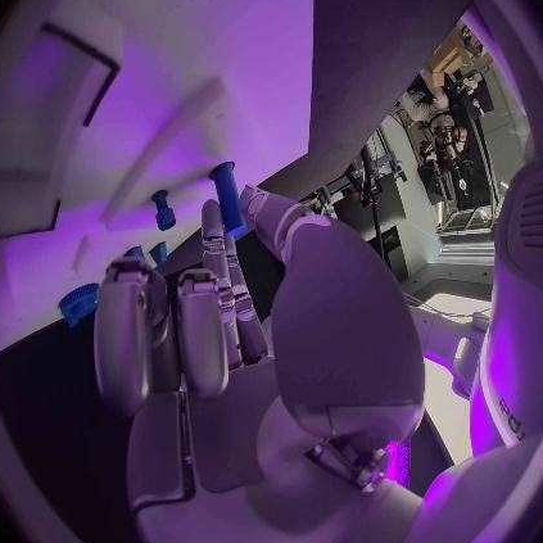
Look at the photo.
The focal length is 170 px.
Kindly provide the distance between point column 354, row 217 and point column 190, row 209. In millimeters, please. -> 1429 millimetres
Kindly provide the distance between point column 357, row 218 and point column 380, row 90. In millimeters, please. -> 1343 millimetres
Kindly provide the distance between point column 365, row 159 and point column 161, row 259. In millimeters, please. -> 736 millimetres
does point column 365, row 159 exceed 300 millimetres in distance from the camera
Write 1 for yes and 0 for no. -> 1
